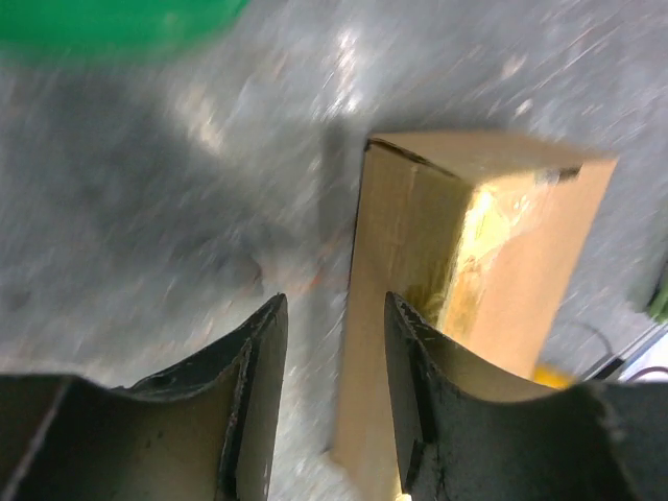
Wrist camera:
Measured from the camera, the spot at pixel 303,70 is 12.8 cm away.
The image puts the spot at pixel 511,287 at a depth of 15.8 cm.
Relative to the camera, the spot at pixel 257,241 sits at a depth of 14.5 cm.
A string stretched from the spot at pixel 538,189 to the spot at pixel 506,159 would measure 1.6 cm.
Measured from the camera, the spot at pixel 206,426 is 6.1 cm away.
